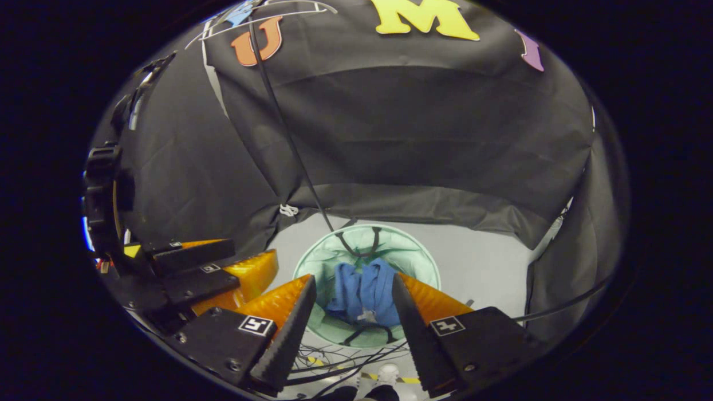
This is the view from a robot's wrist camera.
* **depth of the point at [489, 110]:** 0.458 metres
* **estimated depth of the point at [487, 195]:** 0.836 metres
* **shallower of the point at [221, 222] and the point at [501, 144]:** the point at [501, 144]
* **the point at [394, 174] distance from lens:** 0.879 metres
